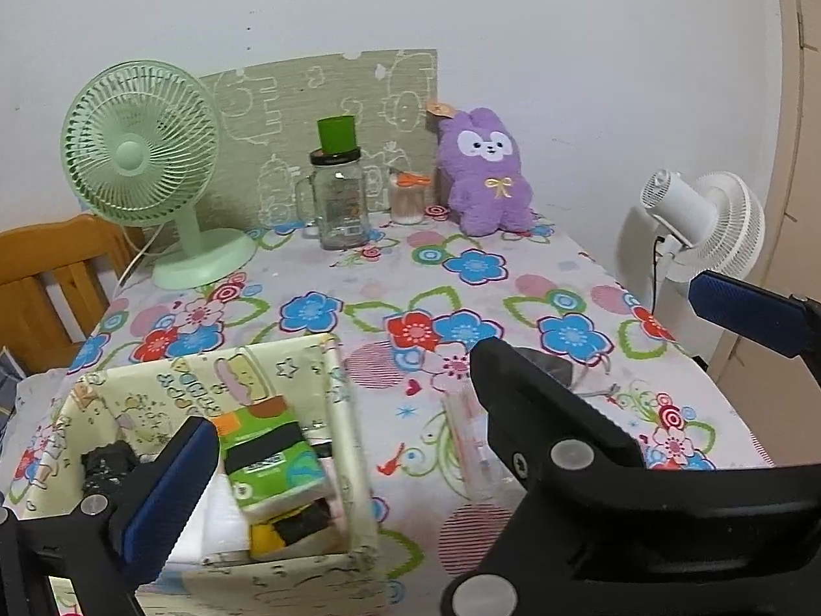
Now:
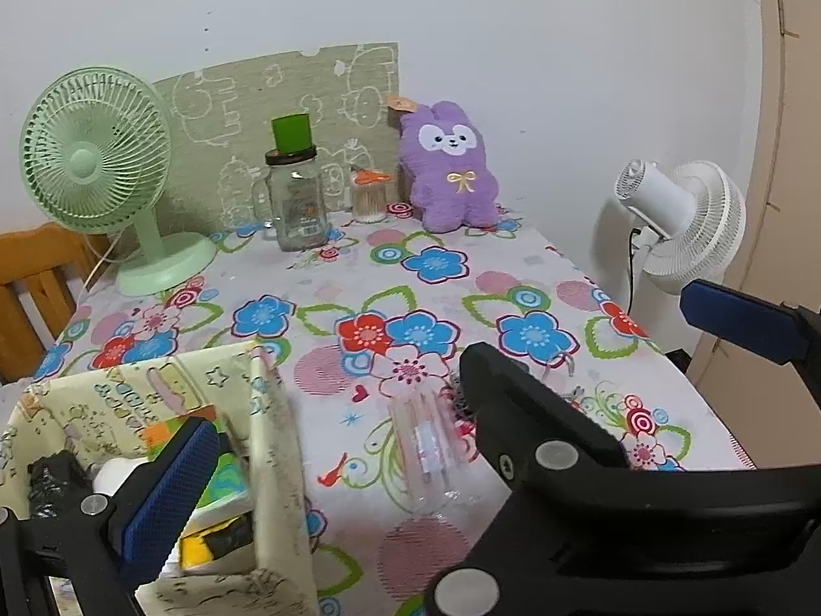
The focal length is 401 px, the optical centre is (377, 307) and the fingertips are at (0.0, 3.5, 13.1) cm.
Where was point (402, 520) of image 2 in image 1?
[460, 505]
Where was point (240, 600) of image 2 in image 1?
[334, 580]
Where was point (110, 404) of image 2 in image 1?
[171, 394]
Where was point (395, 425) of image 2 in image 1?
[449, 417]
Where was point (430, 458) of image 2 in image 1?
[486, 448]
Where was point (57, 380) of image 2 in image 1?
[111, 370]
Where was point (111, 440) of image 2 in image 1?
[167, 431]
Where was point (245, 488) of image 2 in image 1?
[322, 475]
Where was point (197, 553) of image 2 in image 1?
[268, 540]
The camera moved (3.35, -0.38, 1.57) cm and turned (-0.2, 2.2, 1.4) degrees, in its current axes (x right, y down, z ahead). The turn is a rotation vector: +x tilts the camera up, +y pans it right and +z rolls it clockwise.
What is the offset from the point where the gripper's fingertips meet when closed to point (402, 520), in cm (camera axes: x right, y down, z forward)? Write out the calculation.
Same point in image 1: (460, 505)
Lens distortion: too large to triangulate
Depth ≈ 23.0 cm
Right of the camera ≈ 1.5 cm
Down from the camera ≈ 13.5 cm
Offset = (right, down, depth) − fingertips = (1.5, 13.5, 23.0) − (0.0, 3.5, 13.1) = (1.5, 10.0, 9.9) cm
Would the fingertips close on that exact spot? no
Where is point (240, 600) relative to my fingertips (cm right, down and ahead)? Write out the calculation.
Same point in image 1: (334, 580)
Lens distortion: too large to triangulate
Depth ≈ 11.6 cm
Right of the camera ≈ -5.2 cm
Down from the camera ≈ 11.1 cm
Offset = (right, down, depth) − fingertips = (-5.2, 11.1, 11.6) − (0.0, 3.5, 13.1) = (-5.2, 7.6, -1.5) cm
Would the fingertips close on that exact spot? no
